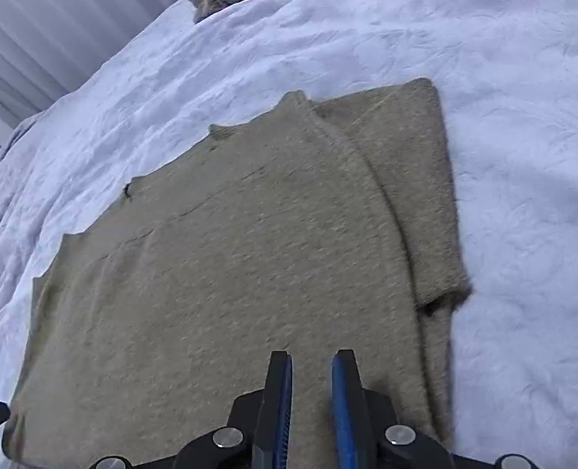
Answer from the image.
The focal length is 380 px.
the spot at (x=30, y=178) vs the spot at (x=24, y=282) nearer - The spot at (x=24, y=282)
the spot at (x=391, y=238) vs the spot at (x=273, y=217) nearer - The spot at (x=391, y=238)
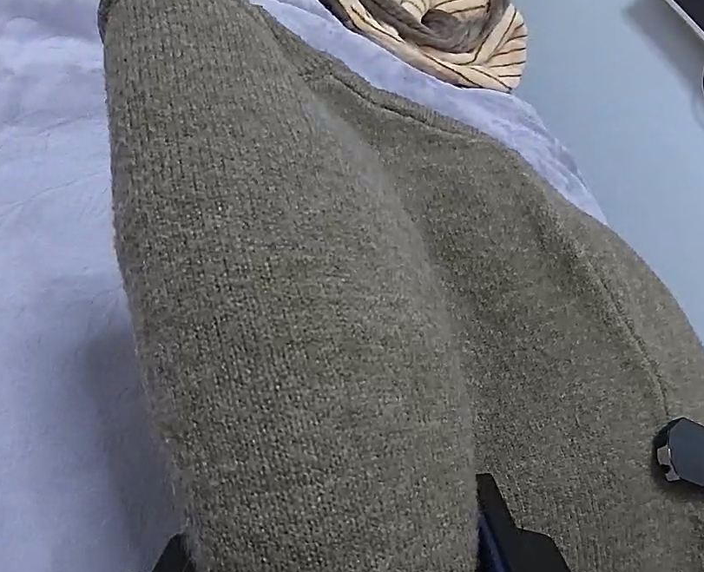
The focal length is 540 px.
the spot at (x=310, y=116) vs the spot at (x=595, y=468) nearer - The spot at (x=310, y=116)
the spot at (x=51, y=358) vs the spot at (x=575, y=101) nearer - The spot at (x=51, y=358)
